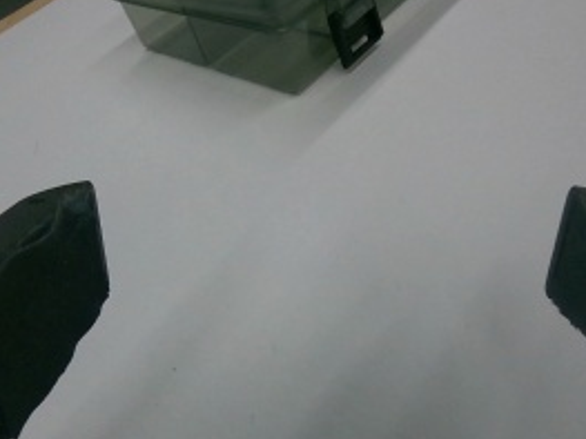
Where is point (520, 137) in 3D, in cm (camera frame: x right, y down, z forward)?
(8.1, -2.9, 17.2)

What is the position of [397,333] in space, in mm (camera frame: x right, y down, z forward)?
(29, 32, 134)

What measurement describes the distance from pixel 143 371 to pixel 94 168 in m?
0.112

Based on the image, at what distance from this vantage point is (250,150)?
0.665 feet

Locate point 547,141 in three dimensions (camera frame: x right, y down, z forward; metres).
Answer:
(0.088, -0.027, 0.167)

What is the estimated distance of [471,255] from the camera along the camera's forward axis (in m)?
0.145

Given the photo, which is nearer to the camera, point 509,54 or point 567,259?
point 567,259

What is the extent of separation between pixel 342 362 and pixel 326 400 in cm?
1.1

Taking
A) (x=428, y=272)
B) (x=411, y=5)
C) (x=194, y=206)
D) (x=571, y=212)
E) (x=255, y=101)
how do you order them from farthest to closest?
(x=411, y=5) > (x=255, y=101) > (x=194, y=206) > (x=428, y=272) > (x=571, y=212)

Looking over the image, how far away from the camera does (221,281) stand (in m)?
0.161

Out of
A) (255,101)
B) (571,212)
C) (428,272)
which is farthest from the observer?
(255,101)

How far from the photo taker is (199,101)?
237 millimetres

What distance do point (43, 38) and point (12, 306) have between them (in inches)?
13.14

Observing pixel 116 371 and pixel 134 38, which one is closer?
pixel 116 371

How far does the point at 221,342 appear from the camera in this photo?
0.477 ft

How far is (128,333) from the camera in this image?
0.156m

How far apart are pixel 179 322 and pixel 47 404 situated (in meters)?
0.046

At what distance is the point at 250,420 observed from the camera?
0.128m

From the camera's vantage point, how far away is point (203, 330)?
0.150 metres

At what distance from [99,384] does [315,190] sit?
3.80 inches

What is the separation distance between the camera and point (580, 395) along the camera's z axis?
11.3cm

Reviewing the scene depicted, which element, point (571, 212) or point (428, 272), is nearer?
point (571, 212)

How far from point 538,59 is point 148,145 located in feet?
0.564
